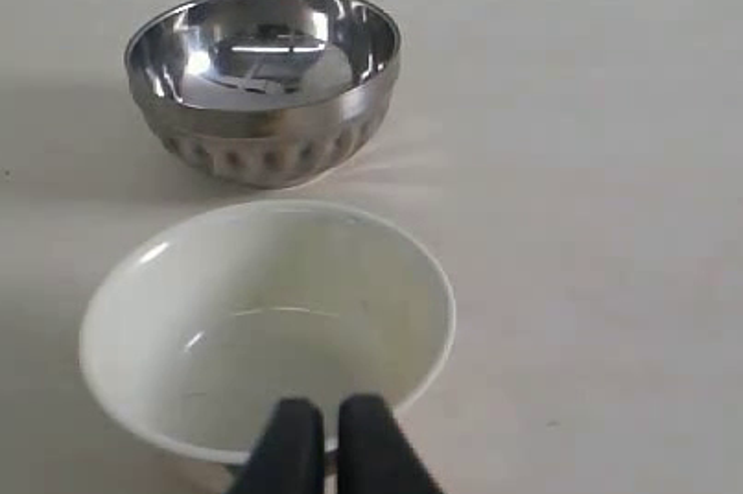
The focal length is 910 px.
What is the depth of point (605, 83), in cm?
54.1
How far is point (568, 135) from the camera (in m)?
0.495
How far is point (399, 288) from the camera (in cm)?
33.9
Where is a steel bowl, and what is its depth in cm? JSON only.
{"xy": [262, 85], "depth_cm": 49.3}
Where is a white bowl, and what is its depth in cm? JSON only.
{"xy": [259, 303], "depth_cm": 37.7}
